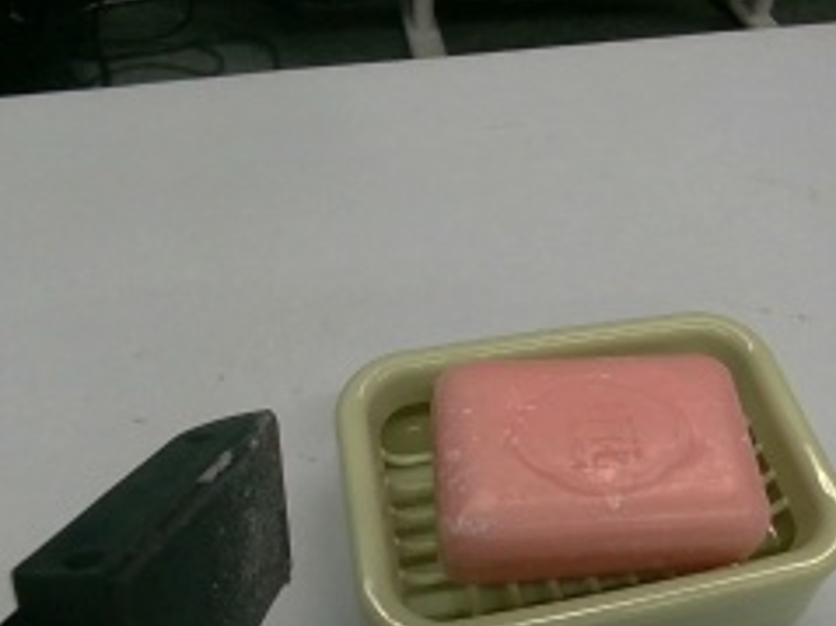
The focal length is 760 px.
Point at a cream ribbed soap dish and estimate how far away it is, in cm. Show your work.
Pixel: (379, 400)
Opposite edges: (352, 537), (826, 463)
Span in the image = sqrt((826 - 352)**2 + (537 - 463)**2) = 480 px
True span ~ 11.9 cm
Distance = focal length * true span / span in the image = 760 * 11.9 / 480 = 18.8 cm
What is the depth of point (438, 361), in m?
0.205
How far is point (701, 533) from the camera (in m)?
0.172
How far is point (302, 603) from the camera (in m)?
0.197
